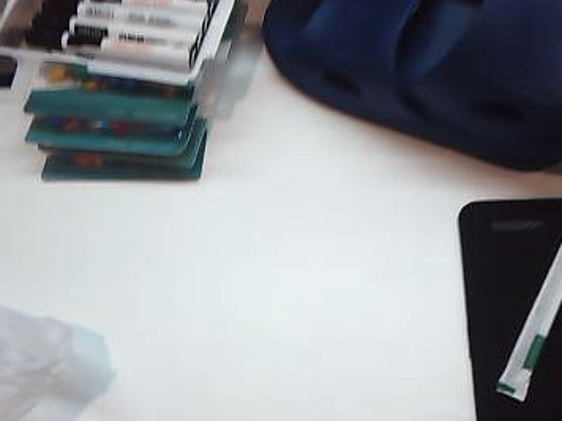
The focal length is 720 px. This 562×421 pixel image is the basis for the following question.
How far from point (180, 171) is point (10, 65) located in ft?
0.670

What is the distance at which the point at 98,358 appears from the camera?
0.515 m

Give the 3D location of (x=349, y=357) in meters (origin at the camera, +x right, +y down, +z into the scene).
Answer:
(0.047, 0.101, 0.489)

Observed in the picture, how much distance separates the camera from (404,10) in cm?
53.3

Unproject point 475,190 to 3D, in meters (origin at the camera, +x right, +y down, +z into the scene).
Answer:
(0.148, -0.016, 0.538)

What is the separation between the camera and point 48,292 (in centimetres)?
54.5

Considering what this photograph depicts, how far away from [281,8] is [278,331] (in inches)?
10.82

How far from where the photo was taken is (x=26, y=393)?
41.8 centimetres

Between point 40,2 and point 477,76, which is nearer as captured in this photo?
point 477,76

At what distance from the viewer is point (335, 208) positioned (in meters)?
0.547

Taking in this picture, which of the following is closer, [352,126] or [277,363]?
[277,363]

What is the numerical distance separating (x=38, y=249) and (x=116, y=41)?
17.0 centimetres

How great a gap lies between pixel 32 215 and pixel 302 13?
27.0cm

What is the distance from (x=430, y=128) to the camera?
54.2 centimetres

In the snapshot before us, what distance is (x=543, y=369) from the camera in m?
0.462

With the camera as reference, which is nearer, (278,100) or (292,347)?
(292,347)

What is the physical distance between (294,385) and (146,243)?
0.529ft

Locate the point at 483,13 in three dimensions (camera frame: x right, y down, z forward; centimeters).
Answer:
(13.5, -13.1, 47.1)

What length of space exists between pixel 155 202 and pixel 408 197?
7.76 inches

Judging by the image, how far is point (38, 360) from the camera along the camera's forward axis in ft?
1.417

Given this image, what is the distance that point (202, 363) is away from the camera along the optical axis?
1.647 ft
